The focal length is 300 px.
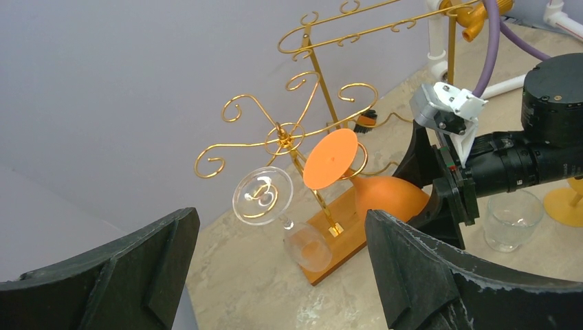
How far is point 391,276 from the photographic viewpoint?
11.1 cm

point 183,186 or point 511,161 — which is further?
point 183,186

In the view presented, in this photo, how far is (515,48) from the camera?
761 mm

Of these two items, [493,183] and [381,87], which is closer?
[493,183]

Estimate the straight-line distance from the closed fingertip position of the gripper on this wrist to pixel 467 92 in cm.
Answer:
20.9

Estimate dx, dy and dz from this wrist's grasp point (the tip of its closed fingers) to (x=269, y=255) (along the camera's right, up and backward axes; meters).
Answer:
(-0.051, -0.177, -0.522)

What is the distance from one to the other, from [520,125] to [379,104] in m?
0.33

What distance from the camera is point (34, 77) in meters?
0.45

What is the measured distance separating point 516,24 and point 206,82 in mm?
851

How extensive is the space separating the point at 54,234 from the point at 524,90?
0.67m

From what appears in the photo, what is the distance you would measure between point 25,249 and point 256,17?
53.1 cm

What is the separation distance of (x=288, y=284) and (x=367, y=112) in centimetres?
48.3

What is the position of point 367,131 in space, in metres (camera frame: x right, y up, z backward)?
(0.190, 0.091, -0.777)

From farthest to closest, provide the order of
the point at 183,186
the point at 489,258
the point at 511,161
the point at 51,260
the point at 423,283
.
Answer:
the point at 183,186 > the point at 489,258 > the point at 51,260 > the point at 511,161 > the point at 423,283

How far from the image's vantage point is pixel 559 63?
237 mm

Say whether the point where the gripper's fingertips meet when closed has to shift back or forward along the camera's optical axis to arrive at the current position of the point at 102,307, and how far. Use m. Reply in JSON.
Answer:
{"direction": "back", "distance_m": 0.074}

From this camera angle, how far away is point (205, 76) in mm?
579

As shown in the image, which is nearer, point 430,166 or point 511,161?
point 511,161

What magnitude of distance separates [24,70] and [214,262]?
20.04 inches

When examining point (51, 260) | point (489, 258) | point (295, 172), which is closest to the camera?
point (51, 260)

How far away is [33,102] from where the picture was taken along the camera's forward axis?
0.47 m

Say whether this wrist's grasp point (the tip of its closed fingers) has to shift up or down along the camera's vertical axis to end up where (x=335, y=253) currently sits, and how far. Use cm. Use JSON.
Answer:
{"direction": "down", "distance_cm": 15.0}

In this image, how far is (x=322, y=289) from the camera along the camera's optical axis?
583mm

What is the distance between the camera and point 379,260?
127 millimetres

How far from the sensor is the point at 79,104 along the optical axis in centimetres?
50.1

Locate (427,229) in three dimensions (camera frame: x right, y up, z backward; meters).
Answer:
(0.138, -0.066, -0.308)

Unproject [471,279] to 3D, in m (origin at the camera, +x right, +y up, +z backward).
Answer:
(0.039, -0.025, -0.064)
